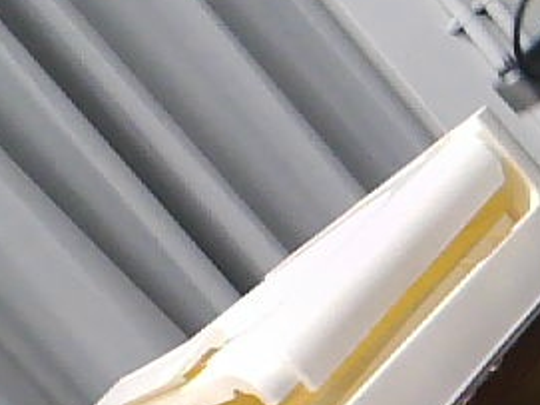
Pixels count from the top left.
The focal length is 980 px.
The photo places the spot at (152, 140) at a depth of 93.1 centimetres.
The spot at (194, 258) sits 90.4 centimetres from the camera.
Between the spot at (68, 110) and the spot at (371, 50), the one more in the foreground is the spot at (68, 110).
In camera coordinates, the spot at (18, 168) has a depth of 85.0 centimetres.
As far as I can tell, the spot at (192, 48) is 99.4 centimetres from the camera.
